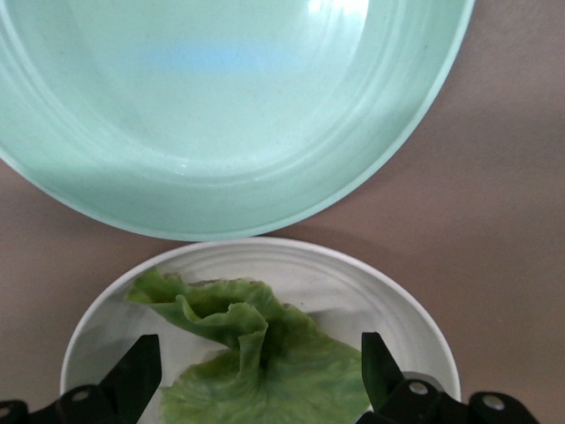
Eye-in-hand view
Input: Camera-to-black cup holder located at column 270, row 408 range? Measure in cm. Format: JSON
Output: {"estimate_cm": null}
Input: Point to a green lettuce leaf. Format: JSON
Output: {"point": [265, 362]}
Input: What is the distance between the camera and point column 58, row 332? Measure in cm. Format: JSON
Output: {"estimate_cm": 18.2}
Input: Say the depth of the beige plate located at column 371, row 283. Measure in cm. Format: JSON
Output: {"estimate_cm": 15.8}
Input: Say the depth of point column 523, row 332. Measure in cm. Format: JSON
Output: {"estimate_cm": 17.1}
